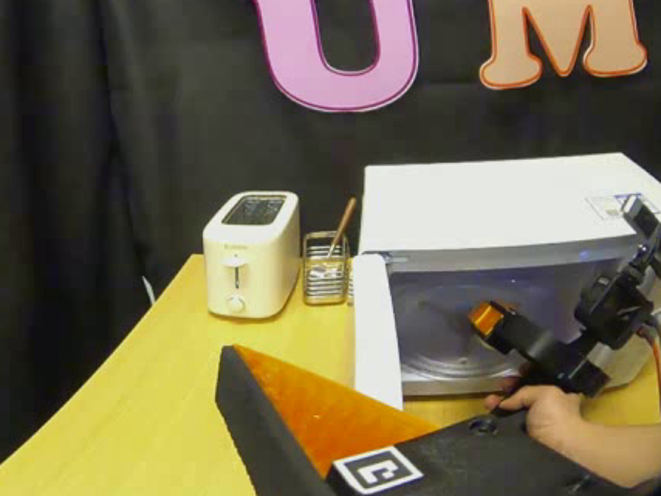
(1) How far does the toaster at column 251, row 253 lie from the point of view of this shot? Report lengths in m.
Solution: 0.705
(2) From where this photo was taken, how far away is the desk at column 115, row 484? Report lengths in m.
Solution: 0.461
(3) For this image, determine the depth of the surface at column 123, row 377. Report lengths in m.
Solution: 0.625
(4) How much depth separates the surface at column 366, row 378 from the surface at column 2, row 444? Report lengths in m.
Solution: 0.352
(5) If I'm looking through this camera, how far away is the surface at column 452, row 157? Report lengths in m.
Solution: 0.859
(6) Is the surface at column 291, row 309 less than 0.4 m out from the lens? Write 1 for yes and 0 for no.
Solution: 0
